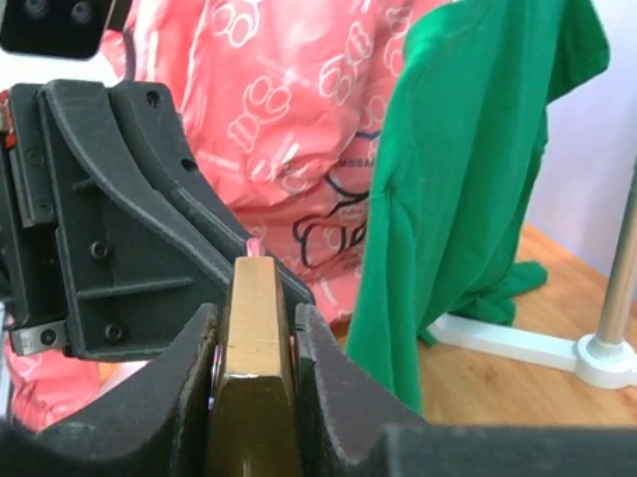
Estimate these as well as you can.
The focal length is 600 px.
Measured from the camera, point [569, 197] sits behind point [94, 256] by 619 mm.
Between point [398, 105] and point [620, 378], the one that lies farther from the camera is point [620, 378].
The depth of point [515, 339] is 658 mm.
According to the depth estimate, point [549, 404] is 597 mm from the camera.
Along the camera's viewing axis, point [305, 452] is 97 mm out.
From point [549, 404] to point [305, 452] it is 564 mm.
